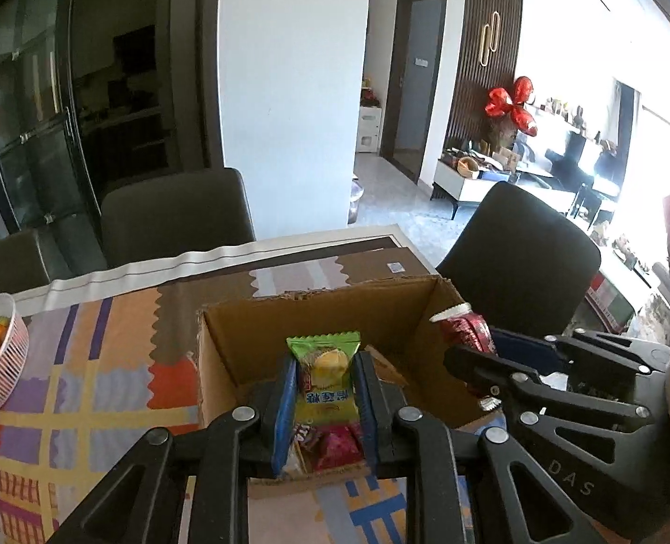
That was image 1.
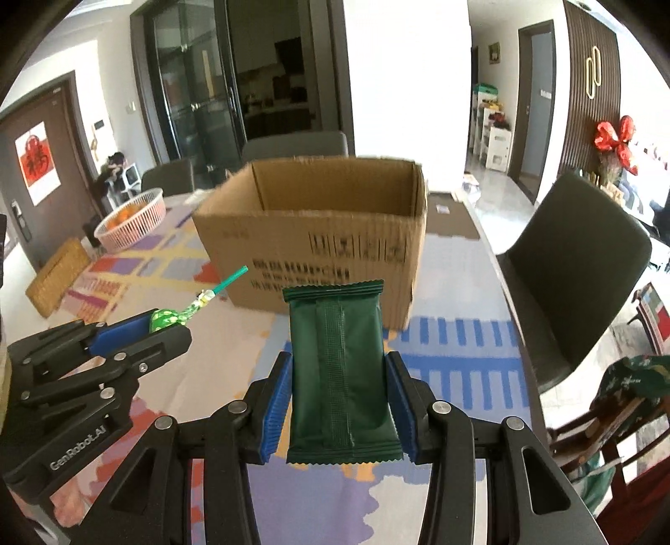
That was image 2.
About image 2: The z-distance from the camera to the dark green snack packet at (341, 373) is 0.11 meters.
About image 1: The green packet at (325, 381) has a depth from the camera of 0.11 meters.
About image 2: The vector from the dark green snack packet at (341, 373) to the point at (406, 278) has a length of 0.13 meters.
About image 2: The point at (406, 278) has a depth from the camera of 0.22 meters.
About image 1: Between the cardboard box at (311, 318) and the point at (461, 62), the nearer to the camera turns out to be the cardboard box at (311, 318).
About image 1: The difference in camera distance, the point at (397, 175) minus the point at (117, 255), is 2.39 meters.
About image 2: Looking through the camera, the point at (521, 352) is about 0.25 meters away.
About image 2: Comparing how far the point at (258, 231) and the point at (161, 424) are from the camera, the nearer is the point at (161, 424).
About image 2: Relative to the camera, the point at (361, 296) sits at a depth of 0.13 meters.
